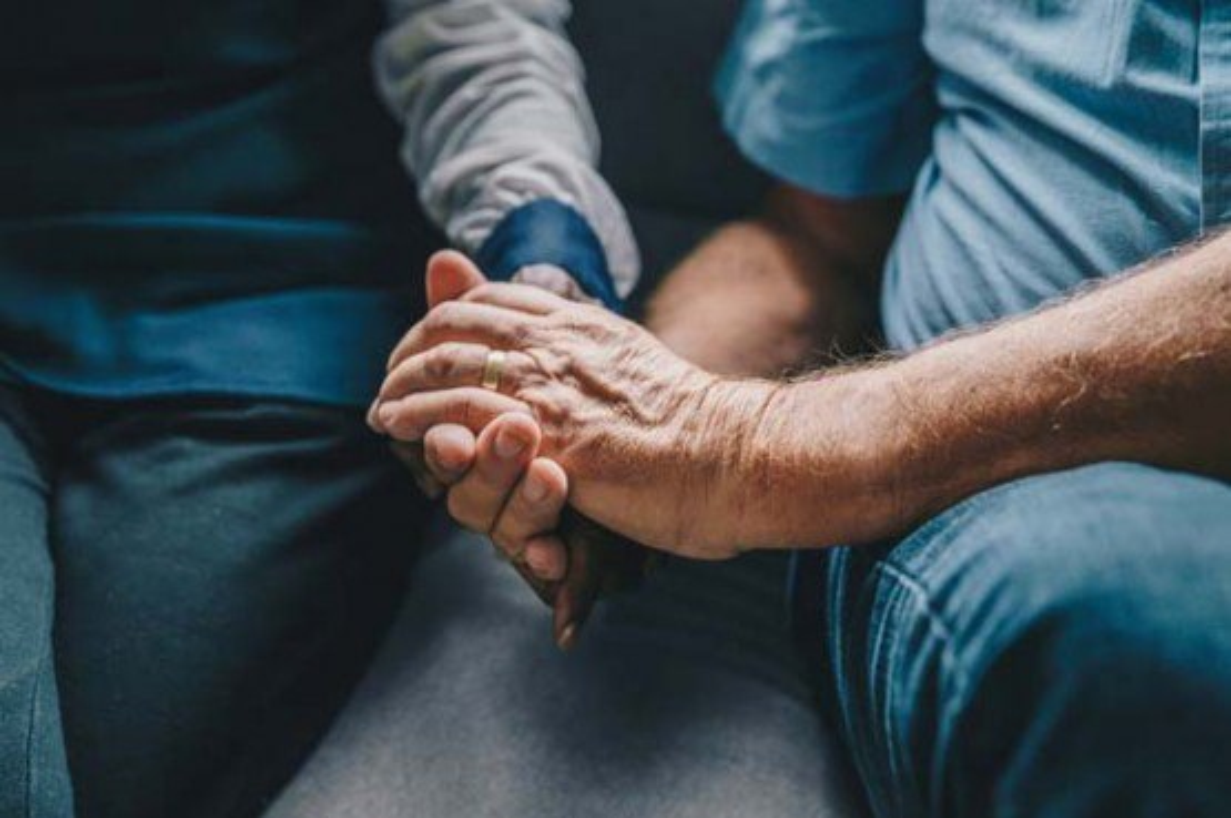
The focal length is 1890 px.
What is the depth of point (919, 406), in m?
0.696
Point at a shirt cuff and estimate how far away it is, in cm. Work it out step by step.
Pixel: (551, 247)
Endpoints: (493, 231), (608, 269)
Size in the image = sqrt((608 - 493)^2 + (269 - 231)^2) = 121 px
Physical size: about 5.5 cm
Distance = focal length * physical size / size in the image = 1890 * 5.5 / 121 = 85.9 cm
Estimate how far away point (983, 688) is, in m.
0.621
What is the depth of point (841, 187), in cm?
91.5
